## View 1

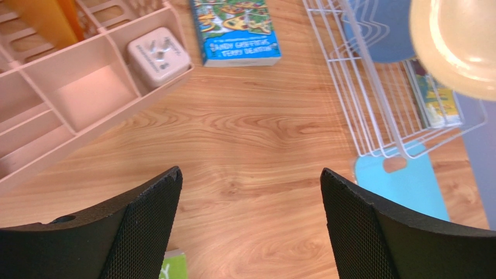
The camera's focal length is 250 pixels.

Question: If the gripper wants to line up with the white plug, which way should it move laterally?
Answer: left

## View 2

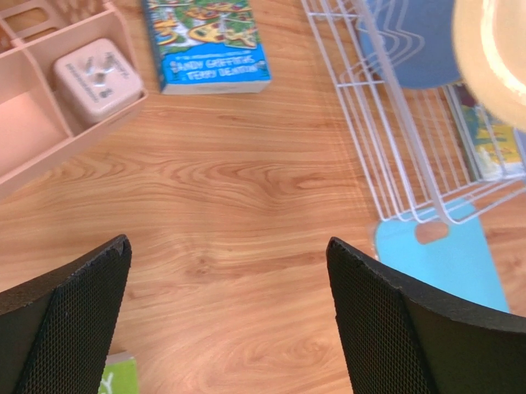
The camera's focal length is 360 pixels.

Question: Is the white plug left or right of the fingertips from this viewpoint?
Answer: left

